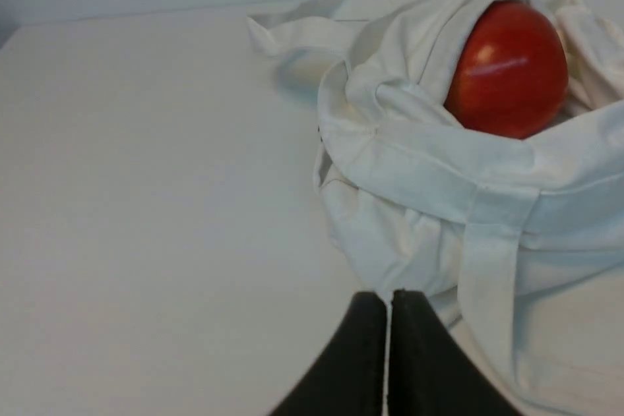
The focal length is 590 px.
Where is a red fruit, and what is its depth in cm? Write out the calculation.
Pixel: (512, 76)
Endpoints: (461, 55), (566, 87)
Size in pixels = sqrt((566 - 461)^2 + (87 - 55)^2) = 110 px
Physical size ≈ 5.7 cm
Distance from the camera = focal length * physical size / size in pixels = 590 * 5.7 / 110 = 30.6 cm
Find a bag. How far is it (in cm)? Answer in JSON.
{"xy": [488, 214], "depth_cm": 26.2}
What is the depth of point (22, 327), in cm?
29.1
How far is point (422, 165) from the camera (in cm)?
26.3
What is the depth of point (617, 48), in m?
0.312
